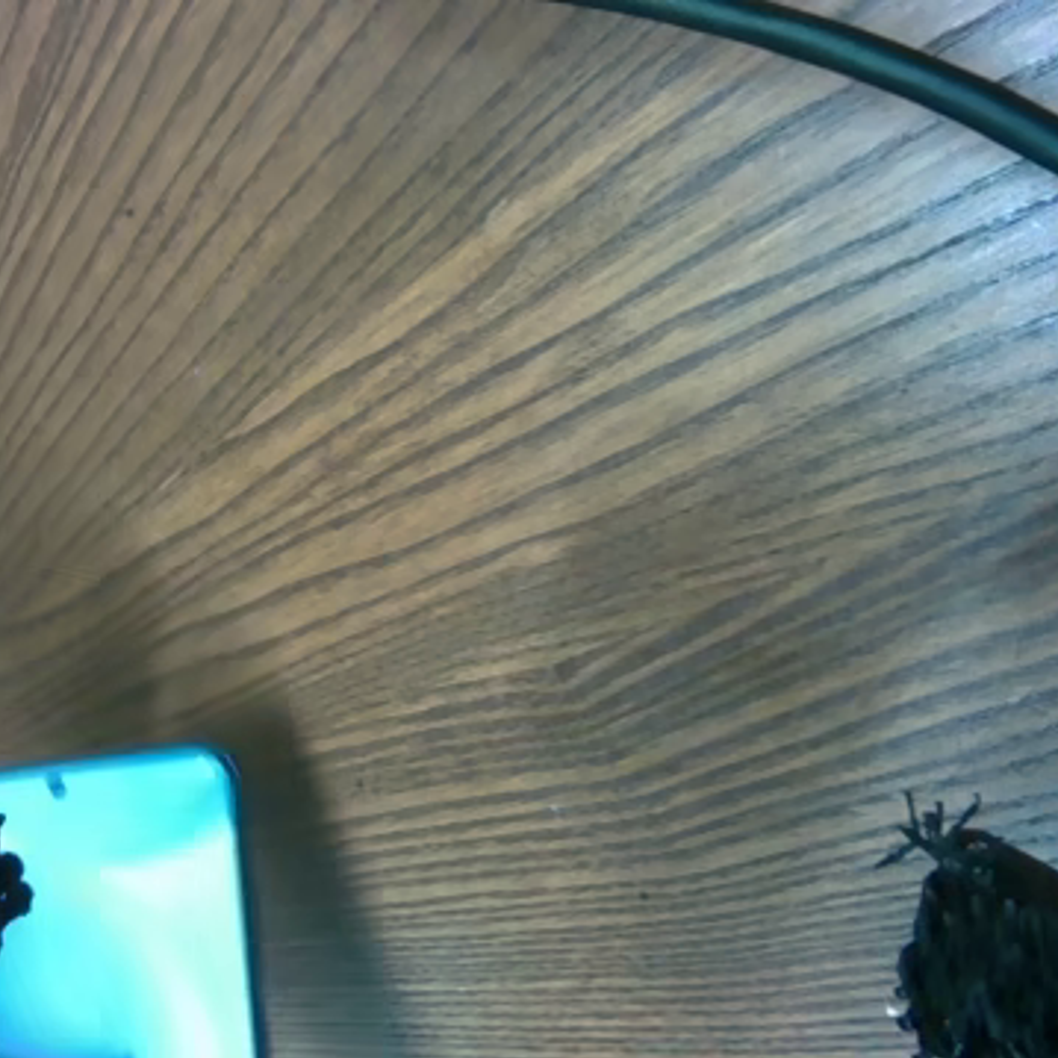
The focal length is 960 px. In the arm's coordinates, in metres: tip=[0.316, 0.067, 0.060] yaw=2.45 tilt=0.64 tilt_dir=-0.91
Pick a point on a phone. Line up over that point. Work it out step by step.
Phone: at (119, 976)
Where the gripper would land: (739, 640)
Offset right in the image ≈ -0.105 m
Offset up in the image ≈ -0.086 m
Image right, in the arm's axes = (cos(yaw), sin(yaw)) = (cos(2.45), sin(2.45)) = (-0.770, 0.638)
Image up, in the arm's axes = (-sin(yaw), cos(yaw)) = (-0.638, -0.770)
Move = offset right × image right + offset up × image up = -0.105 × (-0.770, 0.638) + (-0.086) × (-0.638, -0.770) = (0.136, -0.001) m
Goal = tip + move = (0.316, 0.067) + (0.136, -0.001) = (0.452, 0.066) m
Distance to move = √(0.136² + (-0.001)²) = 0.136 m
Already lined up (within 0.02 m)? 0.136 ≥ 0.02, so no
